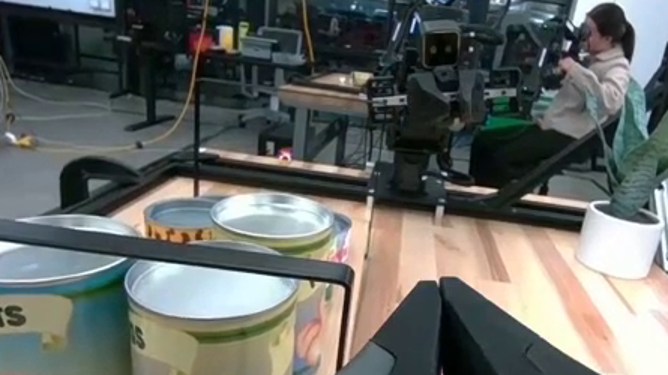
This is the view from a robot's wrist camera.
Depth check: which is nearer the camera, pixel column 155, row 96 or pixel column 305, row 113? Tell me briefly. Pixel column 305, row 113, I think.
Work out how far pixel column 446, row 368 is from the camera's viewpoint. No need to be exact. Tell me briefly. 0.1 meters.
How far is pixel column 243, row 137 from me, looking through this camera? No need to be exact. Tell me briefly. That's 4.0 meters.
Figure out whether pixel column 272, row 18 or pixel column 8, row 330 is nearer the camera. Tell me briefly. The nearer one is pixel column 8, row 330.
